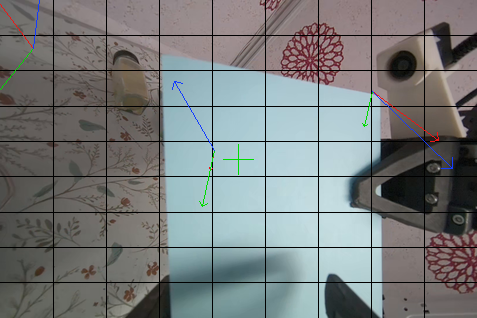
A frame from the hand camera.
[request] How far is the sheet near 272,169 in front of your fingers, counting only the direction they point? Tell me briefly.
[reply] About 26 mm, forward only.
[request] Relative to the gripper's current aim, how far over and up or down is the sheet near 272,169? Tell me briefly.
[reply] 11 mm right and 46 mm up, roughly.
